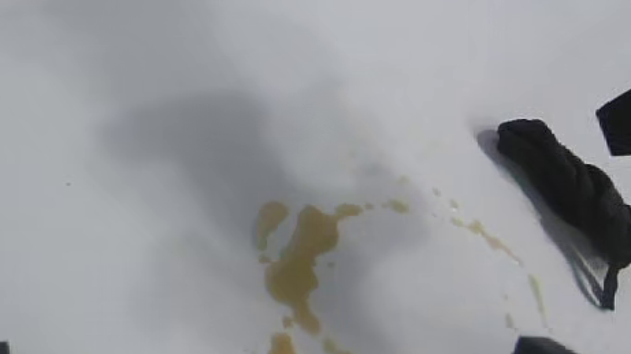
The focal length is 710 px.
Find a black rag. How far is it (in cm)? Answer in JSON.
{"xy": [576, 189], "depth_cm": 45.4}
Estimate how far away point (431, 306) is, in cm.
41.0
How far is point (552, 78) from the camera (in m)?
0.551
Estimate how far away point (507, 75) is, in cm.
52.9
